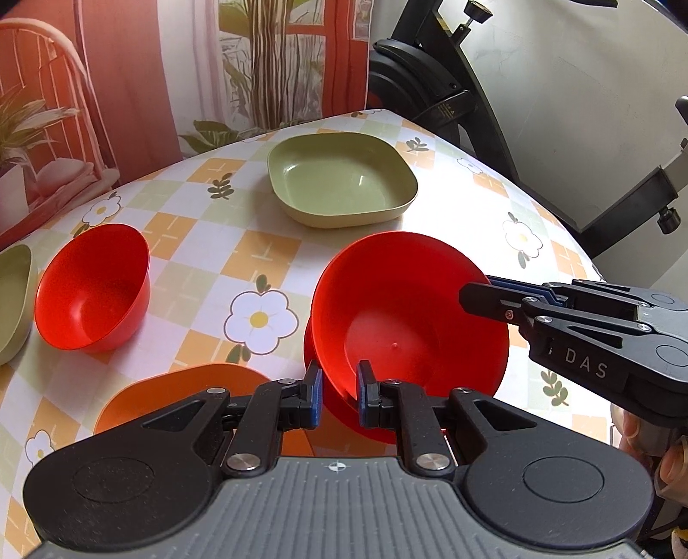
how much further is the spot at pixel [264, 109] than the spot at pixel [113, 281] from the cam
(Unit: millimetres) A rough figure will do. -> 270
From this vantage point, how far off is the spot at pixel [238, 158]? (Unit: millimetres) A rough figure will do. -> 376
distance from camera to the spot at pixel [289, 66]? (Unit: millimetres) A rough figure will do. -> 471
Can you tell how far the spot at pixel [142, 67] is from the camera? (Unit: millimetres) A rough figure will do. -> 317
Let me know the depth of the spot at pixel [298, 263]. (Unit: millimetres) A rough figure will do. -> 285
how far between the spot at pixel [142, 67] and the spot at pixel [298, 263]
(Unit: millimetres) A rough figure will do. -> 392
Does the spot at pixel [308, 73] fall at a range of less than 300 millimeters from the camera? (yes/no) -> no
